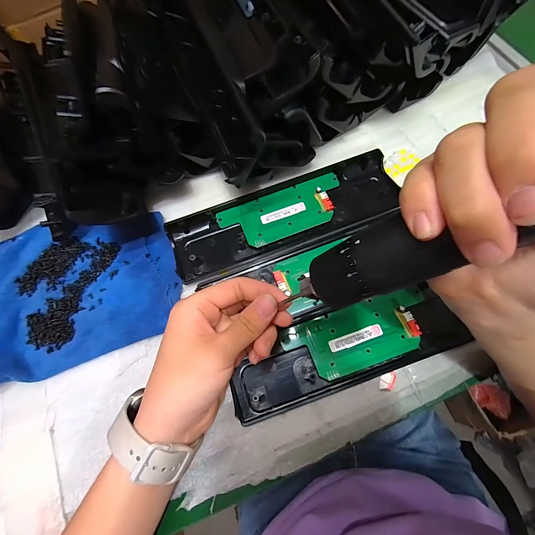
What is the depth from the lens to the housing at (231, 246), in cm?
30.1
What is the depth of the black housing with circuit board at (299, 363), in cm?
25.4
